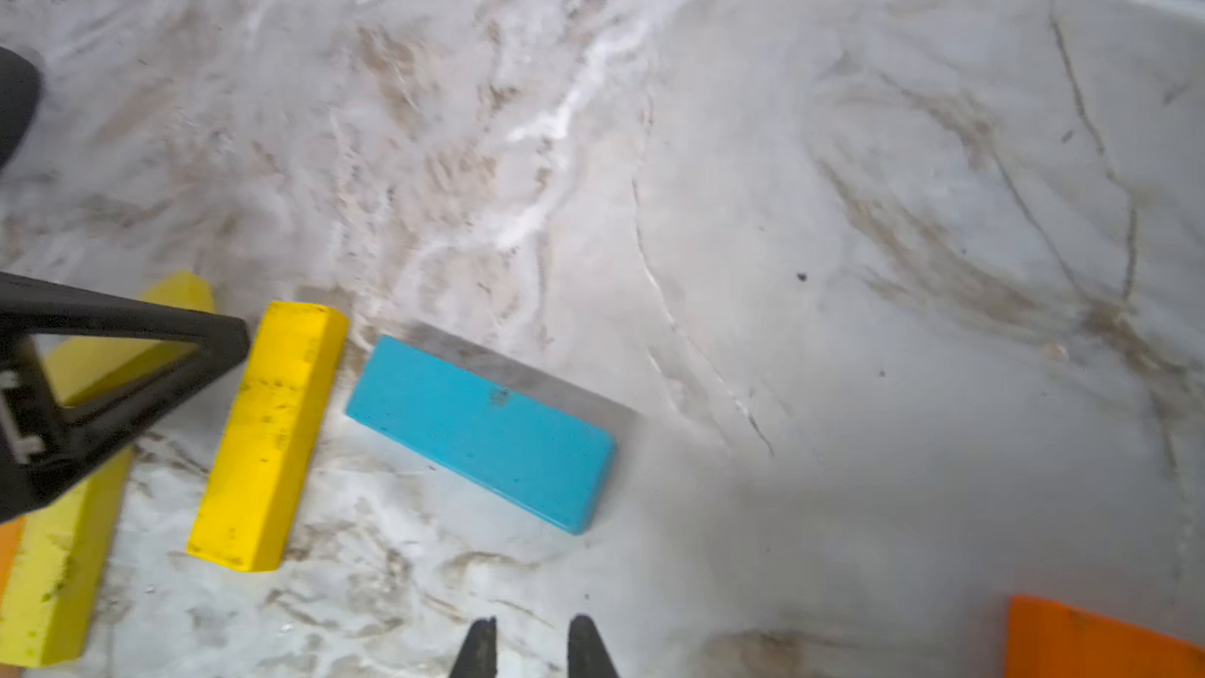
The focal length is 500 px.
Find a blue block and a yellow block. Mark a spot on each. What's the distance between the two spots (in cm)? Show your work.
Blue block: pixel (505, 441), depth ≈ 15.2 cm
Yellow block: pixel (279, 407), depth ≈ 17.8 cm
Offset in the image plane ≈ 8.3 cm
Depth offset = 17.8 - 15.2 = 2.6 cm
Distance = √(offset in the image plane² + depth offset²) = √(8.3² + 2.6²) = 8.7 cm
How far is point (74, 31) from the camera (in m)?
0.33
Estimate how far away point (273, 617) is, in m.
0.17
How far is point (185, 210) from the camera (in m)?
0.25
